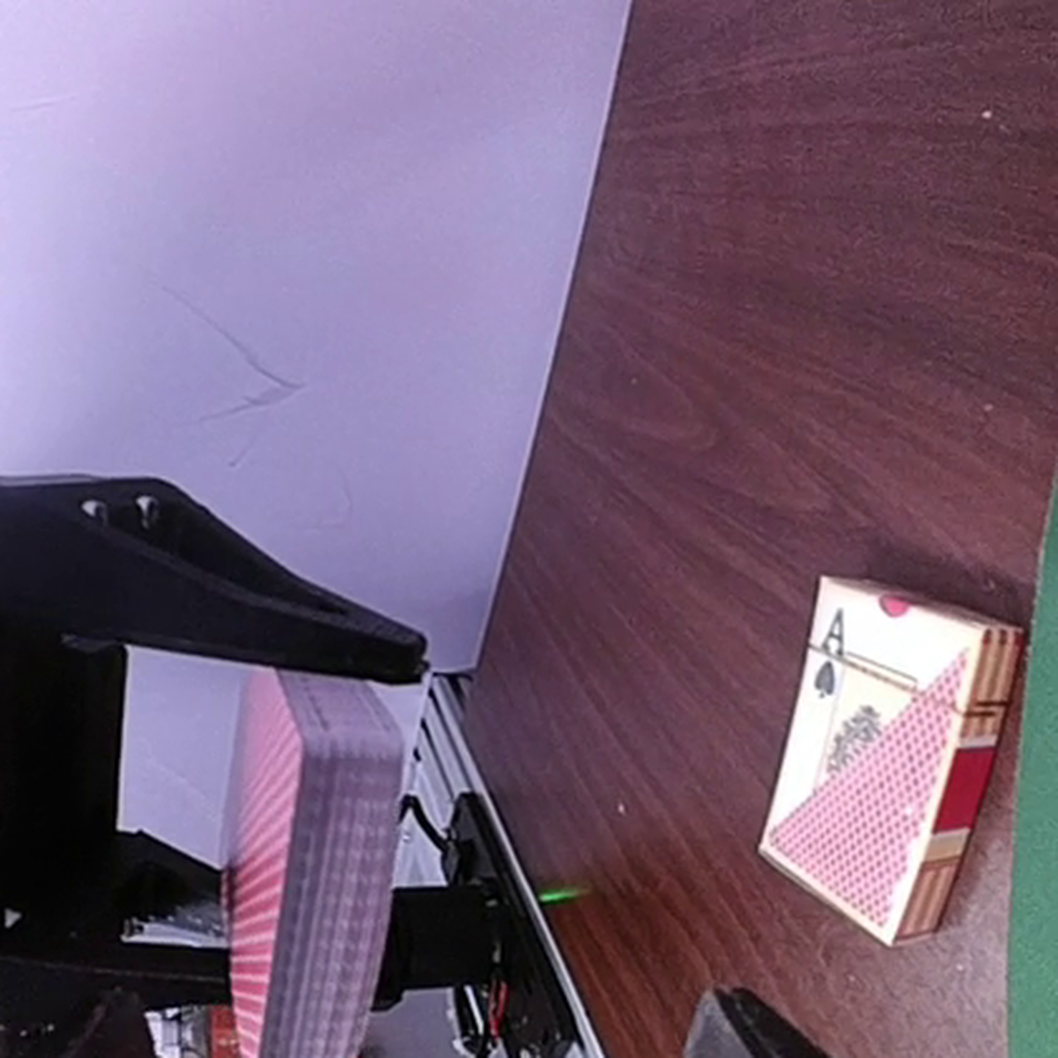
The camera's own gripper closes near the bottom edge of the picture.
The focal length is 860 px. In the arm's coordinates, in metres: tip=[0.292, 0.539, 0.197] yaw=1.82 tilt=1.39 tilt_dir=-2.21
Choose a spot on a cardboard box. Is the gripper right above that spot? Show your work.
Cardboard box: at (905, 678)
Going straight down, the gripper lands at: (419, 1048)
Gap right in the picture ≈ -0.047 m (measured in the arm's xy plane; from this camera angle, the point appears right of the landing spot)
Gap up in the picture ≈ 0.075 m
Picture right, in the arm's axes = (cos(yaw), sin(yaw)) = (cos(1.82), sin(1.82)) = (-0.247, 0.969)
Picture up, in the arm's axes = (-sin(yaw), cos(yaw)) = (-0.969, -0.247)
Move = gap right × picture right + gap up × picture up = -0.047 × (-0.247, 0.969) + 0.075 × (-0.969, -0.247) = (-0.061, -0.064) m
New position = tip + move = (0.292, 0.539) + (-0.061, -0.064) = (0.231, 0.475) m
Length of the move = √((-0.061)² + (-0.064)²) = 0.088 m
Lined up (within 0.02 m)? 0.088 ≥ 0.02, so no
